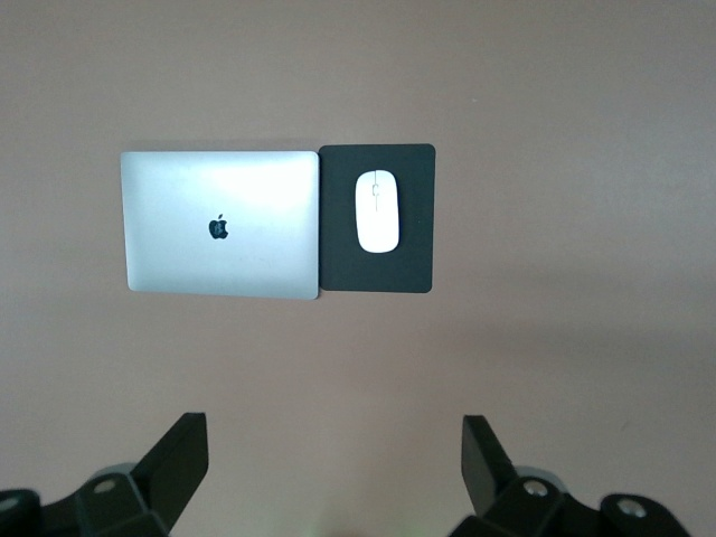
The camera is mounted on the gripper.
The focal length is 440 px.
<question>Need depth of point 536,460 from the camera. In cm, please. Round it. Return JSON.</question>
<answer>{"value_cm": 64}</answer>
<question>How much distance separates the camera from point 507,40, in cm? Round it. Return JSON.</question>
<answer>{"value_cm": 56}</answer>
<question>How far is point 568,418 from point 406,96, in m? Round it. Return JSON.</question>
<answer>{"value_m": 0.51}</answer>
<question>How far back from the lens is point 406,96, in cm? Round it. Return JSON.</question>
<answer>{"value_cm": 59}</answer>
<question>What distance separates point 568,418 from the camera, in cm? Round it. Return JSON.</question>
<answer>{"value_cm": 62}</answer>
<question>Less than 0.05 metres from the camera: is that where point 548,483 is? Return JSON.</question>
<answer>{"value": false}</answer>
